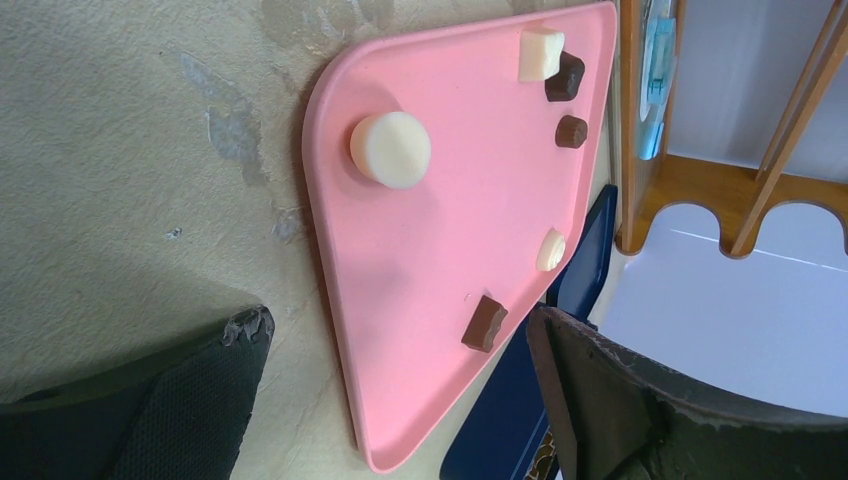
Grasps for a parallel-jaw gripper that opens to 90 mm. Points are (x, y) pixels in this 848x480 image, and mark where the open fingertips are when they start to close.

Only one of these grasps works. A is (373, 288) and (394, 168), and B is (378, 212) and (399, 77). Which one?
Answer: B

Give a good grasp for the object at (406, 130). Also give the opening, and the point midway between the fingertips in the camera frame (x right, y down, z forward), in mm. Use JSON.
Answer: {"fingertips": [[365, 209], [392, 79]], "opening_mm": 49, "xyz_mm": [-20, -37, 164]}

